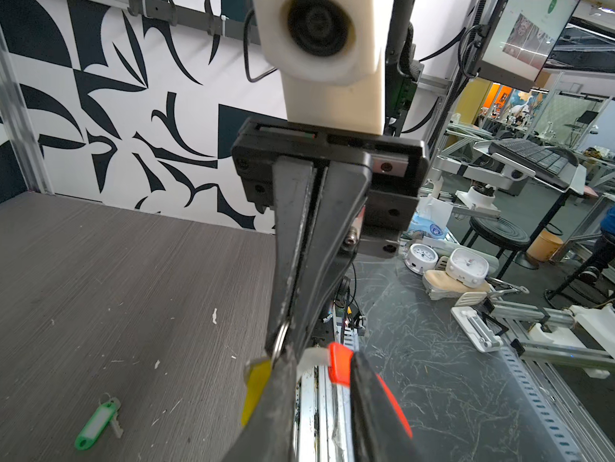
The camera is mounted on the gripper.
Question: How far is point (435, 344) from point (409, 337)? Give it in inches. Format: JSON
Answer: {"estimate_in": 2.3}

Question: What's the distance between point (243, 20) and point (251, 150)? Give it in inches. Format: JSON
Answer: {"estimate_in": 22.3}

Question: For point (160, 342) and point (435, 344), which is farther from the camera? Format: JSON
Answer: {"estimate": "point (435, 344)"}

Question: How far does point (538, 308) lie from the point of view of this shot? Give it in inches. Format: JSON
Answer: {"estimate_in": 25.7}

Question: i need the depth for point (251, 150)
Give it in inches. Format: JSON
Answer: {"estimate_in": 5.0}

Question: Point (521, 409) and point (538, 308): distance? Give it in inches. Format: JSON
Answer: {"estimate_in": 12.2}

